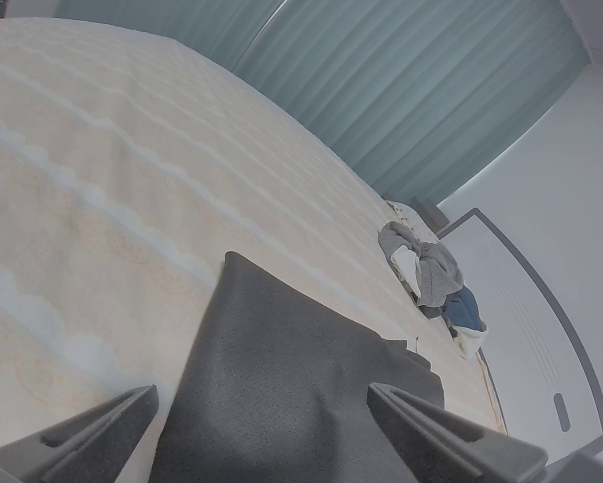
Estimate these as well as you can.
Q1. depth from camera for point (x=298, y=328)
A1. Looks like 13.1 cm.

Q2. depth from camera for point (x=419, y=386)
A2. Looks like 19.8 cm.

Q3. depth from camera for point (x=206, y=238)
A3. Looks like 15.0 cm.

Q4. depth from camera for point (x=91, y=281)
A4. Looks like 7.6 cm.

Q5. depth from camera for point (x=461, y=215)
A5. Looks like 148.0 cm.

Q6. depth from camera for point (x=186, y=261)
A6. Looks like 12.5 cm.

